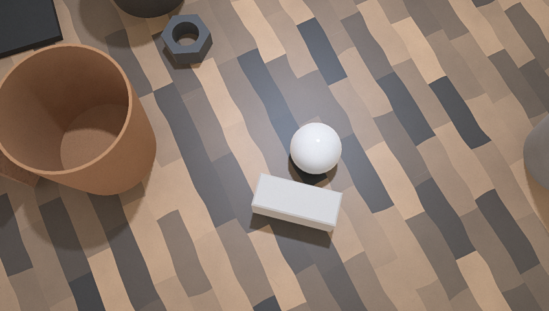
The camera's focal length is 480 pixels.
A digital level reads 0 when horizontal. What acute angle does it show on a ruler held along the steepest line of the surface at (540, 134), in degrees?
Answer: 85°
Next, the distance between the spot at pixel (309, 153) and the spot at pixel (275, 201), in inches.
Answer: 1.8 inches
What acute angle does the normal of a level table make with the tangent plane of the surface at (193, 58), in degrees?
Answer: 0°
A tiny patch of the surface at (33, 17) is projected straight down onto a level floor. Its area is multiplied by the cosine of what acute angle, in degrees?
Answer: 0°
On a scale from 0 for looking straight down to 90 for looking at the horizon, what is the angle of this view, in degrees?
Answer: 16°
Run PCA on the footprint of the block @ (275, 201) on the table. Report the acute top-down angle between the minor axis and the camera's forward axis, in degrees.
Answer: 14°
